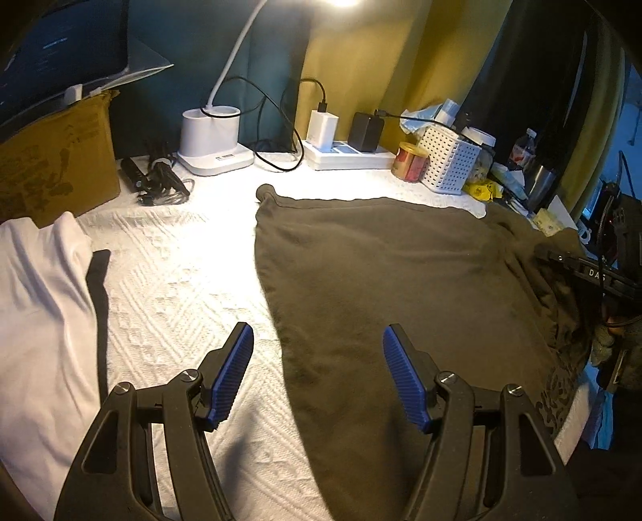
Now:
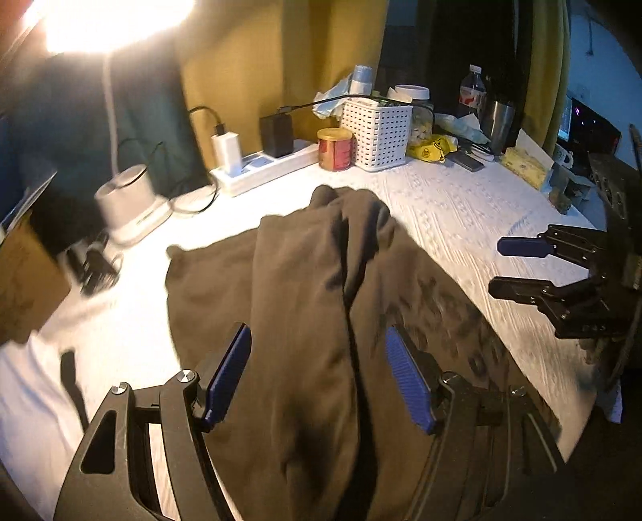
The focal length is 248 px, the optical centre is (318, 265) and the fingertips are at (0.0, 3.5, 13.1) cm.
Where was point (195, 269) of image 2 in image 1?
[287, 214]
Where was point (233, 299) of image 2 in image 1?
[329, 250]
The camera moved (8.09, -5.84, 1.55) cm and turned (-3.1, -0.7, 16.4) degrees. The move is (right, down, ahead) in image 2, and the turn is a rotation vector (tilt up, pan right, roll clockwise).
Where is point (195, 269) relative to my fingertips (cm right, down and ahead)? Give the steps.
In image 1: (287, 214)
Lens distortion: too large to triangulate
Estimated depth ≈ 22.8 cm
Right of the camera ≈ -12.5 cm
Down from the camera ≈ 0.4 cm
Offset = (right, down, depth) - fingertips = (-12.5, 0.4, 22.8) - (0.0, 3.5, 13.1) = (-12.5, -3.1, 9.7) cm
Between the fingers? no
